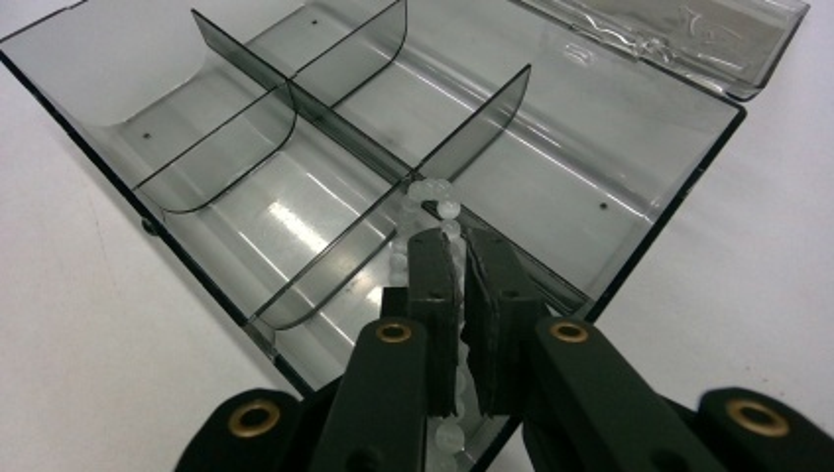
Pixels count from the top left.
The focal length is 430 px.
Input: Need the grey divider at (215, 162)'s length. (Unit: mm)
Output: 61 millimetres end to end.
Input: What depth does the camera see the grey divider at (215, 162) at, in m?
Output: The camera is 0.161 metres from the grey divider at (215, 162).
